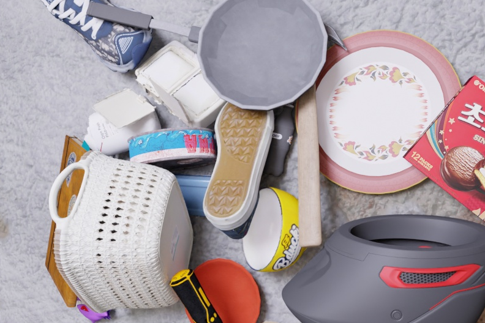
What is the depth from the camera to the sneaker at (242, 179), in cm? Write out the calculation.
Edges: (254, 109), (229, 237)
Physical span across the line of sight ≈ 18.3 cm
Span in pixels = √((254 - 229)² + (237 - 109)²) = 130 px
Focal length ≈ 560 px
Depth = focal length · physical span / span in pixels = 560 · 18.3 / 130 = 78.8 cm
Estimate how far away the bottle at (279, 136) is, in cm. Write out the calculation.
Edges: (287, 104), (275, 176)
Physical span across the line of sight ≈ 10.8 cm
Span in pixels = √((287 - 275)² + (176 - 104)²) = 73 px
Depth = focal length · physical span / span in pixels = 560 · 10.8 / 73 = 82.8 cm
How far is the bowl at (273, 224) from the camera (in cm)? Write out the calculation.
Edges: (272, 187), (272, 272)
Physical span across the line of sight ≈ 11.9 cm
Span in pixels = 272 - 187 = 85 px
Depth = focal length · physical span / span in pixels = 560 · 11.9 / 85 = 78.4 cm
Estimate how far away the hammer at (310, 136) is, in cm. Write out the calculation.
Edges: (329, 25), (300, 246)
Physical span across the line of sight ≈ 30.4 cm
Span in pixels = √((329 - 300)² + (246 - 25)²) = 223 px
Depth = focal length · physical span / span in pixels = 560 · 30.4 / 223 = 76.3 cm
